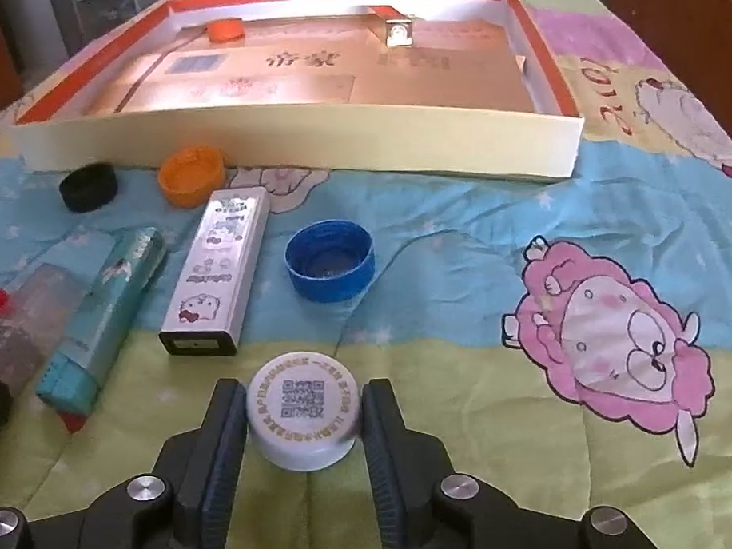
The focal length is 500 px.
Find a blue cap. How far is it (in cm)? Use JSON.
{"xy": [332, 254], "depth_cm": 17.6}
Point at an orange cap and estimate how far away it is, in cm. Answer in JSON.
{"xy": [194, 171], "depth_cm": 22.4}
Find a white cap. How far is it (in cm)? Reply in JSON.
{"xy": [305, 402], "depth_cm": 11.8}
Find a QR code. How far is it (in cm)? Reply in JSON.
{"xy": [198, 63], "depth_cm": 32.0}
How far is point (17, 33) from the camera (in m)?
2.386
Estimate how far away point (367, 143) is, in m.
0.210
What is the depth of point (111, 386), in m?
0.155
